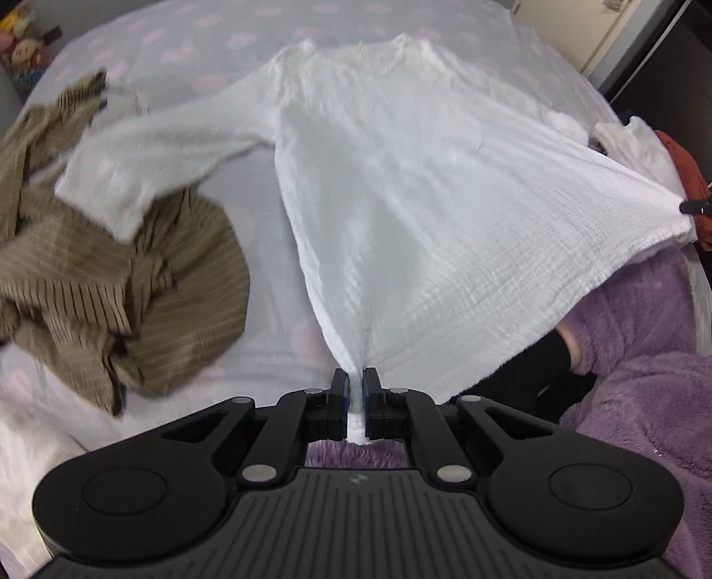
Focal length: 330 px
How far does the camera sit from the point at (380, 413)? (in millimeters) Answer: 103 mm
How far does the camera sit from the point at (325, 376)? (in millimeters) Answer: 338 mm
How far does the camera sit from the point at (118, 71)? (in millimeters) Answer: 452 mm
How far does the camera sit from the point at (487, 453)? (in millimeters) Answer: 72 mm
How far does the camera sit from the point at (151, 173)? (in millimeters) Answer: 327 mm
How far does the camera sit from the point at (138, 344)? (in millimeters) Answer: 286 mm
